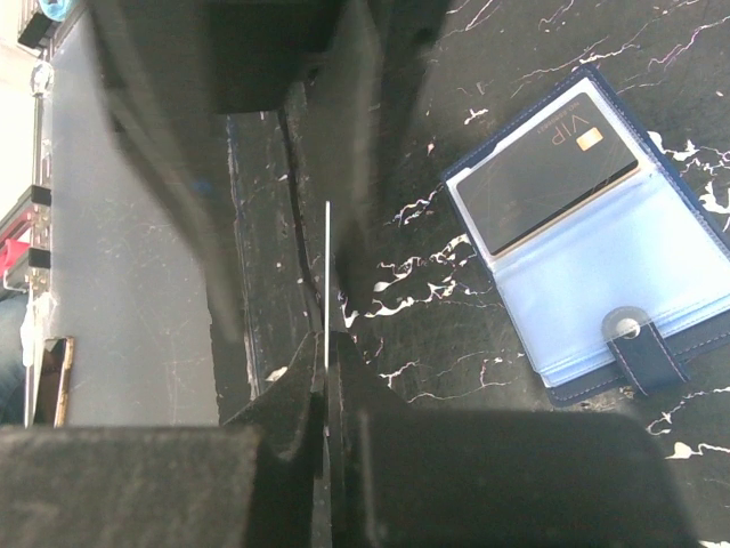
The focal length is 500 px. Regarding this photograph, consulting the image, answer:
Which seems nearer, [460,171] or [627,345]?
[627,345]

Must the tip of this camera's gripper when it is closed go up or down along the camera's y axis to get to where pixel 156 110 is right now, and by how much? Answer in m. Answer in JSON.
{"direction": "up", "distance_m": 0.055}

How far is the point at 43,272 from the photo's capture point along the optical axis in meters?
0.723

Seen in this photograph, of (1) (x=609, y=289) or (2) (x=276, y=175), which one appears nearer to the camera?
(1) (x=609, y=289)

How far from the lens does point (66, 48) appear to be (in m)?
0.807

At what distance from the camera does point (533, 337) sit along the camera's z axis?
0.260 m

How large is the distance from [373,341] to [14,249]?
2.388ft

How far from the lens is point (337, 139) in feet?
0.482

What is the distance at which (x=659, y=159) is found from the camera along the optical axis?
0.246m

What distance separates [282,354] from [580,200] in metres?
0.244

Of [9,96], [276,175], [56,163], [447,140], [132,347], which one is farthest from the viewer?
[9,96]

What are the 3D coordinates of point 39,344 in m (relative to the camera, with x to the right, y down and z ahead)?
(-0.476, 0.102, 0.690)

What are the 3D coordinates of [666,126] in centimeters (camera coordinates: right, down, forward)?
(14.9, -7.3, 25.2)

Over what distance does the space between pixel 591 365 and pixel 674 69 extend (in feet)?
0.503

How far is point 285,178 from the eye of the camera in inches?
16.63

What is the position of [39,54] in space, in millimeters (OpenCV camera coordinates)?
(-596, -403, 867)

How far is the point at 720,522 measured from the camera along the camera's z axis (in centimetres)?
21.7

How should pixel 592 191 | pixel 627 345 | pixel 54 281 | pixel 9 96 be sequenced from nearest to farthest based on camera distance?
pixel 627 345 → pixel 592 191 → pixel 54 281 → pixel 9 96

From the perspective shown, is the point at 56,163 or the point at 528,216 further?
the point at 56,163

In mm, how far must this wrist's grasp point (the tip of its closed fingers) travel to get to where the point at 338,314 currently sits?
214

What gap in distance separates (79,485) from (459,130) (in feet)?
1.056

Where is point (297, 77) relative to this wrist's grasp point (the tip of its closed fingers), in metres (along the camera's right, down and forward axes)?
(-0.005, -0.082, 0.010)

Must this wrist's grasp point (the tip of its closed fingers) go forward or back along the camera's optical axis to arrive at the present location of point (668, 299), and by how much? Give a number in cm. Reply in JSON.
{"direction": "forward", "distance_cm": 7.6}

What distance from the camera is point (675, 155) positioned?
24.8cm

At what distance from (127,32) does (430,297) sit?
248mm

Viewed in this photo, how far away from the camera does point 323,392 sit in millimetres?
96

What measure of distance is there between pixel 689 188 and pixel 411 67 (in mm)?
182
